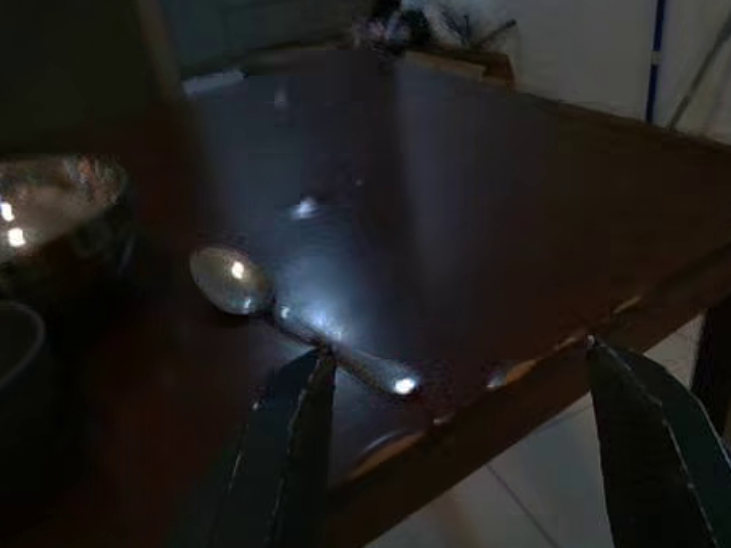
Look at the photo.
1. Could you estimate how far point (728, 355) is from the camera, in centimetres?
52.0
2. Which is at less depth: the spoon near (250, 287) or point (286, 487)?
point (286, 487)
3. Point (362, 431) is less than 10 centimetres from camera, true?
no
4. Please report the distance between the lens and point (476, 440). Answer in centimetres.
34.6
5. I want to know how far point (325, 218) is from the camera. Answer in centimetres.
51.2
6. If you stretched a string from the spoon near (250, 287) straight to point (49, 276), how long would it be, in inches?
4.5
